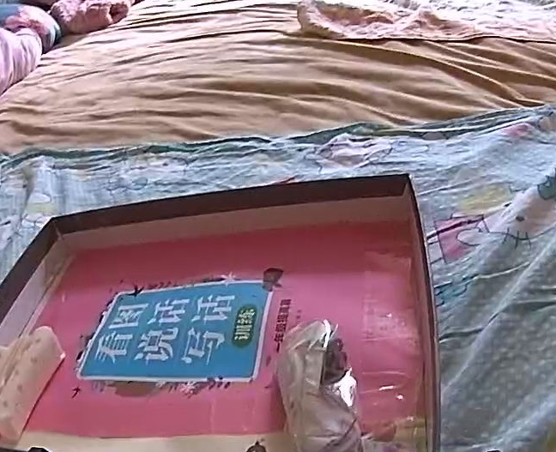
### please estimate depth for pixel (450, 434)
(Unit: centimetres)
23 cm

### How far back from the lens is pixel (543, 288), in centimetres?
28 cm

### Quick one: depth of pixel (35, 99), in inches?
37 in

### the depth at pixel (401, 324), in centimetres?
30 cm

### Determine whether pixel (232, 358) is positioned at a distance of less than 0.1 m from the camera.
No

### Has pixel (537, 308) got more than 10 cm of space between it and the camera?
Yes

